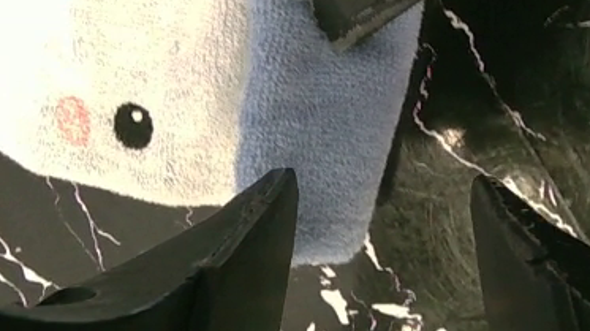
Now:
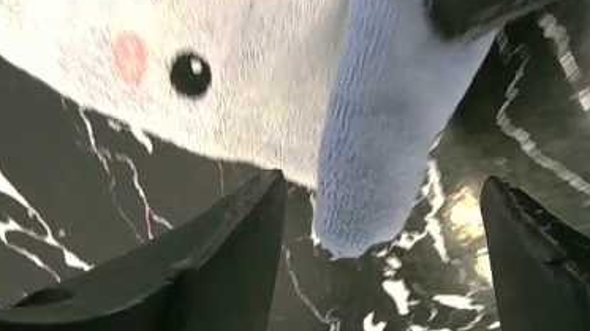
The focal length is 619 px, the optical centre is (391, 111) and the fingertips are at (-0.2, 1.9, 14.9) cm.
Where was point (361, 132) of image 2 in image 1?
[265, 142]
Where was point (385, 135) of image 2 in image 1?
[293, 144]
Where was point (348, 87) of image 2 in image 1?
[249, 100]
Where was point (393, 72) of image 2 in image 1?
[289, 78]
